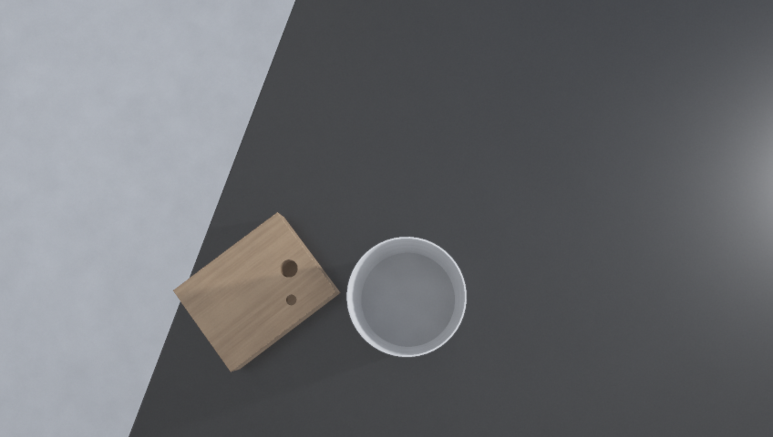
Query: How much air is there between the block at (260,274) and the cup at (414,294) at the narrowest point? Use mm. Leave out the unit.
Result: 17
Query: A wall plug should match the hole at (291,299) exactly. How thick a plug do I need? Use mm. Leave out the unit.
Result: 8
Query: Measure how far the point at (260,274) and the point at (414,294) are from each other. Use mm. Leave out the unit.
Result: 126
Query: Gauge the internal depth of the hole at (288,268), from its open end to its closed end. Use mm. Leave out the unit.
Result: 17
